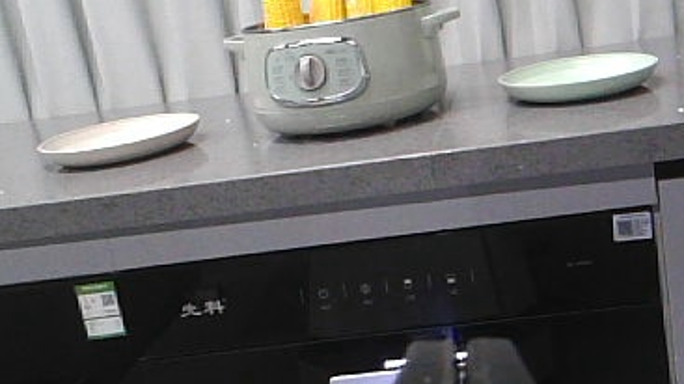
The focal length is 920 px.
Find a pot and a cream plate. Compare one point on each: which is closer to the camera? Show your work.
Pot: pixel (360, 71), depth ≈ 105.4 cm
Cream plate: pixel (621, 68), depth ≈ 118.2 cm
Depths: 105.4 < 118.2
Closer: pot
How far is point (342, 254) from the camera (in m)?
1.004
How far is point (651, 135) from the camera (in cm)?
93.5
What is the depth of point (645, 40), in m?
1.539
